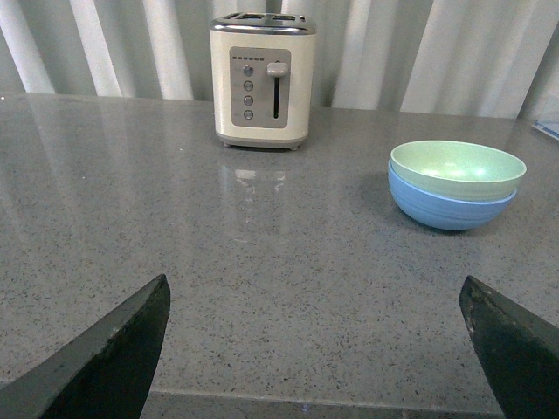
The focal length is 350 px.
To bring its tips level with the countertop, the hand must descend 0.141 m.
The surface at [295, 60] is 0.145 m above the countertop.
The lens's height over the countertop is 0.212 m.
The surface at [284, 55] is 0.150 m above the countertop.
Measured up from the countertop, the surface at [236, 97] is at 0.092 m.
